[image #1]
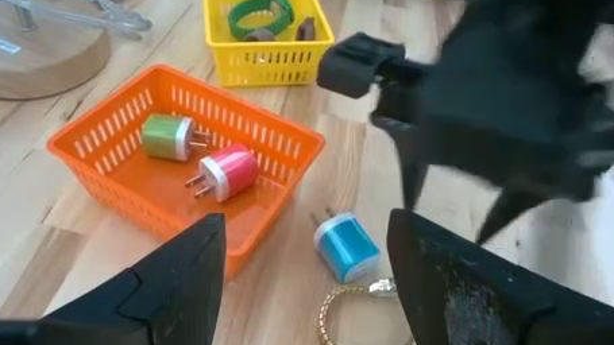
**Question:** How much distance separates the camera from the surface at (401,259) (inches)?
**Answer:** 3.9

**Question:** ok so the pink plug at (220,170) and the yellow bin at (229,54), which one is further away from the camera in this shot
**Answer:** yellow bin

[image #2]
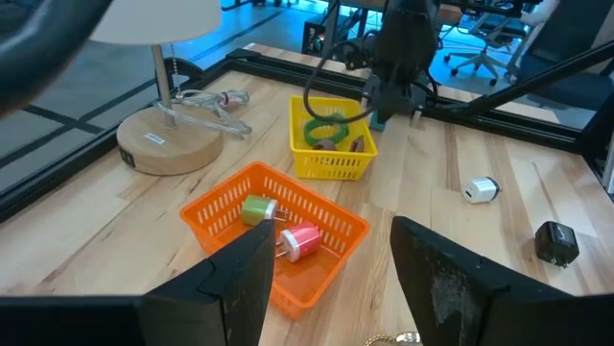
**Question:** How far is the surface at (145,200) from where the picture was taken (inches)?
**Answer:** 14.7

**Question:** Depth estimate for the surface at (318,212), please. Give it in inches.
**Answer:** 13.3

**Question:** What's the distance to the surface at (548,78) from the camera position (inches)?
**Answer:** 20.0

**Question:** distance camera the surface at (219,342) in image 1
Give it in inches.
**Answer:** 10.2

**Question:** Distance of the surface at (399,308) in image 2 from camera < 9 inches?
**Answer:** No.

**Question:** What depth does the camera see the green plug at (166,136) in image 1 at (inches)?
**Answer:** 12.8

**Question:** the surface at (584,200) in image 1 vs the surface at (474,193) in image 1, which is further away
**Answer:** surface at (474,193) in image 1

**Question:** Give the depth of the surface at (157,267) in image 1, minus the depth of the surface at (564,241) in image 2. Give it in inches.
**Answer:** -11.0

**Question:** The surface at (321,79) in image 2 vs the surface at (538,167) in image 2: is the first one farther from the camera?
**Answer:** Yes.

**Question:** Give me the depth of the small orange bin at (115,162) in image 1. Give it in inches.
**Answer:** 12.8

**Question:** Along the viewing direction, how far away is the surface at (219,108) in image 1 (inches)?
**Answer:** 13.0

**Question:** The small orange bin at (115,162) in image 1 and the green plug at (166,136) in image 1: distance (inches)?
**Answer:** 1.8

